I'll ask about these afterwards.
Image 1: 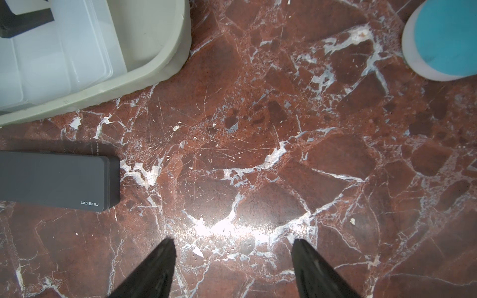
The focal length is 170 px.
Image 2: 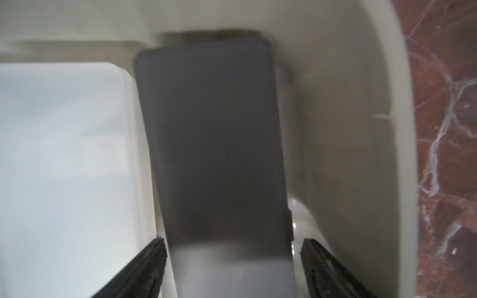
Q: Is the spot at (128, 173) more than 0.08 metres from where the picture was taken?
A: Yes
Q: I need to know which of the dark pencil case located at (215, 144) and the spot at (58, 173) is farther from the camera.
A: The spot at (58, 173)
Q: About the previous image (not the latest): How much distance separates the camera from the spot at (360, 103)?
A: ~0.190 metres
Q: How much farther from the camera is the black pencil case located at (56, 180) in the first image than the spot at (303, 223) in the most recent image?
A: 0.103 metres
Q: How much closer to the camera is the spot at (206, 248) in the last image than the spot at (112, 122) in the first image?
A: 0.149 metres
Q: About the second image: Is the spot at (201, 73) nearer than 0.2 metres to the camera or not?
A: Yes
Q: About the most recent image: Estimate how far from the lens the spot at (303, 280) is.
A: ~0.122 metres
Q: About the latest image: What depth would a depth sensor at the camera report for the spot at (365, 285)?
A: ~0.085 metres
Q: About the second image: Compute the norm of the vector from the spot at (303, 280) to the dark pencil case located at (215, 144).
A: ~0.115 metres
